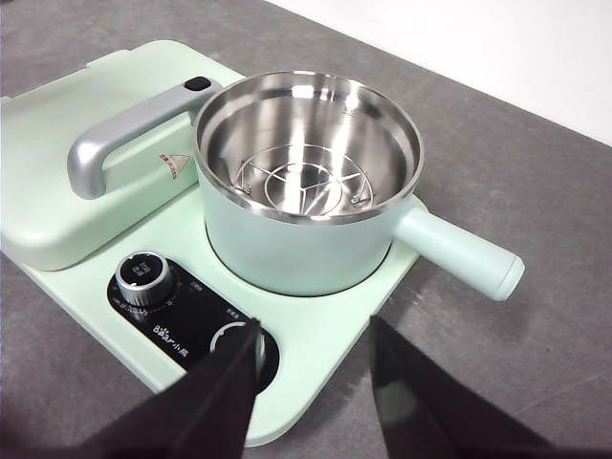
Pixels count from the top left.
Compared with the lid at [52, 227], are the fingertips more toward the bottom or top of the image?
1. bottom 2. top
1.
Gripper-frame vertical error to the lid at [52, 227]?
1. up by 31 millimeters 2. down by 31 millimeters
2.
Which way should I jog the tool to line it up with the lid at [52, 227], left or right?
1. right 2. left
2.
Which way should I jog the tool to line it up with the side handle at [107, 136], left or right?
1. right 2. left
2.
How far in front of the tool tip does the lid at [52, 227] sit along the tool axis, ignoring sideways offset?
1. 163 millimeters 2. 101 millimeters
1.
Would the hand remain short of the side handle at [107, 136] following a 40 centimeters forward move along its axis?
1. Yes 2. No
2.
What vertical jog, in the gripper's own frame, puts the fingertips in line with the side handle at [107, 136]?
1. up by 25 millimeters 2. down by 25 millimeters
1.
